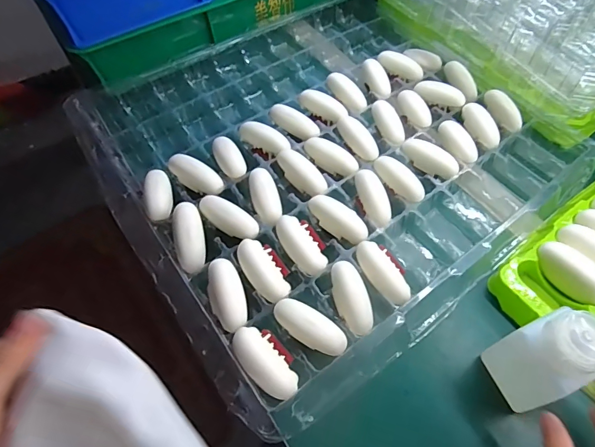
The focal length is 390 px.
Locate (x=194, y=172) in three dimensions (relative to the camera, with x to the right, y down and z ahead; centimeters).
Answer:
(-10.7, -5.5, 43.1)

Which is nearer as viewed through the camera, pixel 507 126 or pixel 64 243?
pixel 507 126

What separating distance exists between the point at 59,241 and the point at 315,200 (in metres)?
1.107

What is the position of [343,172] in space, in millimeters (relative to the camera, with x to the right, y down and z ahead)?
(53, -57, 430)

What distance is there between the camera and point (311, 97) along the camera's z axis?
477mm

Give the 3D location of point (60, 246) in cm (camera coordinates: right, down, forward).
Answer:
(-68.4, 6.5, 123.8)

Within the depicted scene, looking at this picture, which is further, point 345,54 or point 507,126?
point 345,54

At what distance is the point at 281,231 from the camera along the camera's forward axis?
0.382m

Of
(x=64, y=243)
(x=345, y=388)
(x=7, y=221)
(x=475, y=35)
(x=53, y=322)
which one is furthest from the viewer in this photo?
(x=7, y=221)

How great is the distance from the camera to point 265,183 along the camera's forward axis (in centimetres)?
41.3

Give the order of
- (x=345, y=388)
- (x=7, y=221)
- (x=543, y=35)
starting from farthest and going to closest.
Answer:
(x=7, y=221) > (x=543, y=35) > (x=345, y=388)

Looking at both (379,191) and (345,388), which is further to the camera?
(379,191)

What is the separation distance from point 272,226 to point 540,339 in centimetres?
24.9

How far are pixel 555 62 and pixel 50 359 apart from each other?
0.479m

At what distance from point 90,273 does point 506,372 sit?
49.20 inches

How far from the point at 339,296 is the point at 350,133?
7.73 inches

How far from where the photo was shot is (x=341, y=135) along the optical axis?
1.467 ft

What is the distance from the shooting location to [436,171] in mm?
418

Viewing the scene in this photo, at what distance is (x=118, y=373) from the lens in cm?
22.9

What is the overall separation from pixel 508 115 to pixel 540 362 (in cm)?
30.4

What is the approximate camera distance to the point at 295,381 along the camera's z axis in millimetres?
318

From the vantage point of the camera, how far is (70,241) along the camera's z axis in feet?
4.091

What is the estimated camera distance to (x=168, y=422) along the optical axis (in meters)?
0.231
